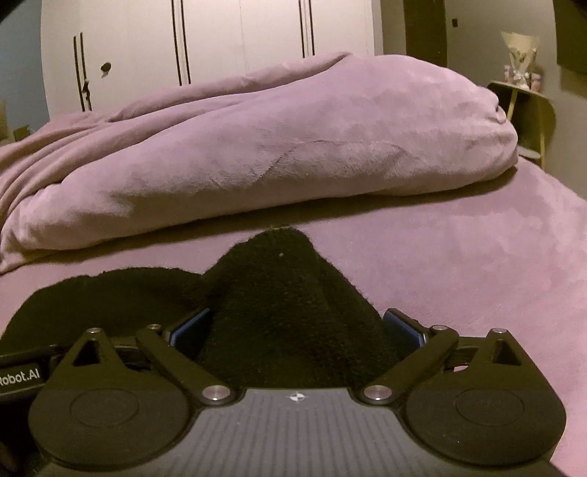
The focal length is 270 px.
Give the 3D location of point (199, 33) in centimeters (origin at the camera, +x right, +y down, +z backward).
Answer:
(-60.4, -133.4, -122.7)

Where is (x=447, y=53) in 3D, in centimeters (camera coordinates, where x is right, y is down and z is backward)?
(153.6, -199.1, -193.5)

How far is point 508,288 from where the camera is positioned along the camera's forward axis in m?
0.146

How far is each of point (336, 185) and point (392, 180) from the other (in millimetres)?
54

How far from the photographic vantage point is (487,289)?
0.150 m

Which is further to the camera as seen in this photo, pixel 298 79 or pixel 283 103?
pixel 298 79

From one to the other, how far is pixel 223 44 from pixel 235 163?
1.653 metres

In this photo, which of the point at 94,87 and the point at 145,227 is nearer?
the point at 145,227

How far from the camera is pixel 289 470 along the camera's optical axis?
35 millimetres

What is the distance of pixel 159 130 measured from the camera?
32.7 cm

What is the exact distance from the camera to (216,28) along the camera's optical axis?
1228 mm

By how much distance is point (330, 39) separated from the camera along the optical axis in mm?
1348

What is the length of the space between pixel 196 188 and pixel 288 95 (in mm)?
144

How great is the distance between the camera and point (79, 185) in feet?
0.751

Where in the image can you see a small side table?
(524, 106)

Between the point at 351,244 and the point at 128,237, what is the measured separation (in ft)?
0.766

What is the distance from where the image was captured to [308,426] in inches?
1.83

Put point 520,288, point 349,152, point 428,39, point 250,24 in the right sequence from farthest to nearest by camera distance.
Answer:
point 428,39
point 250,24
point 349,152
point 520,288
